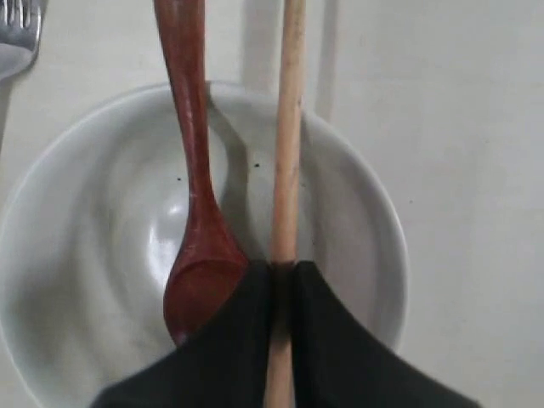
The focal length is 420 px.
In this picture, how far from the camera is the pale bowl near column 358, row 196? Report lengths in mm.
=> Approx. 144 mm.
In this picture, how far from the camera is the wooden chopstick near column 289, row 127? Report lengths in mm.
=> Approx. 123 mm.
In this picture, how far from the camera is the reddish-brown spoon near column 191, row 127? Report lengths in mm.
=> Approx. 127 mm.
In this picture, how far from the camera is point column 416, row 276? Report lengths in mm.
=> Approx. 190 mm.
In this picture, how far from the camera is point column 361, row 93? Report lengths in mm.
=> Approx. 181 mm.
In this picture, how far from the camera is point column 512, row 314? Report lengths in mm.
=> Approx. 192 mm.
